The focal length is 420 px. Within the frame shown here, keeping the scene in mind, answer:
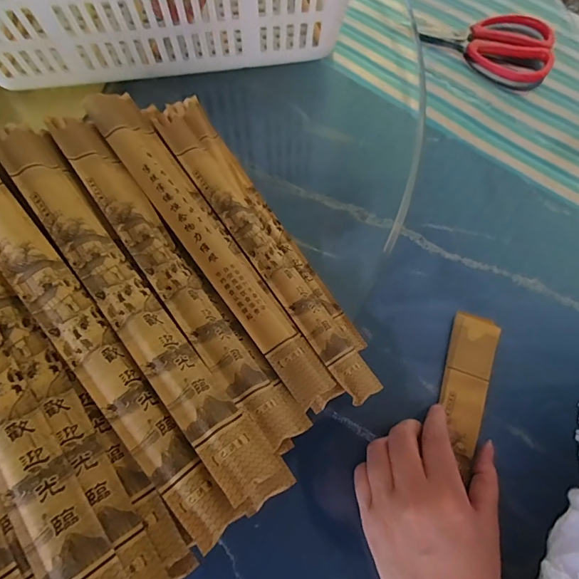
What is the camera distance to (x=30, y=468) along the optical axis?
0.576 feet

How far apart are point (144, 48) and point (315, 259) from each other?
1.248ft

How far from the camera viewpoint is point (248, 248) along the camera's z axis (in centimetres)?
29.4

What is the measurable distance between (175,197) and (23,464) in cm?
17.7

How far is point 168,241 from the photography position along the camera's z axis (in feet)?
0.890

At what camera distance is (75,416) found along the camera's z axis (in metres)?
0.193

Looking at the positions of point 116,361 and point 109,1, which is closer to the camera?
point 116,361

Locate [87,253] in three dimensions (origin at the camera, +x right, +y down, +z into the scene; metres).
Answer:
(-0.110, -0.019, 0.228)

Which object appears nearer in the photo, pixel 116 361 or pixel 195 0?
pixel 116 361

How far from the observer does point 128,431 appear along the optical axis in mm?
191

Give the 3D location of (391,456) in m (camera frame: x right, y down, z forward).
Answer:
(0.069, 0.114, 0.286)

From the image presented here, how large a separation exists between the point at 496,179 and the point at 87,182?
36.4 centimetres

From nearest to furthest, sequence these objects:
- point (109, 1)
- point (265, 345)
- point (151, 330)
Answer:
point (151, 330)
point (265, 345)
point (109, 1)

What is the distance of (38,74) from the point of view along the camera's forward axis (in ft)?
1.221

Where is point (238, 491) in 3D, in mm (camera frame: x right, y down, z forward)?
(-23, 88, 184)

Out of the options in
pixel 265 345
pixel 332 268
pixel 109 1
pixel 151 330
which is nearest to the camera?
pixel 151 330

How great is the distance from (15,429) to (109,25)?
0.316 meters

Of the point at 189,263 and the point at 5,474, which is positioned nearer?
the point at 5,474

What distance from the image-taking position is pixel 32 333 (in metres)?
0.207

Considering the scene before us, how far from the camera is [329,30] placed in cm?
38.2

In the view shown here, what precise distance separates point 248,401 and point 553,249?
32.8cm

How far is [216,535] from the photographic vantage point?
18.1 centimetres
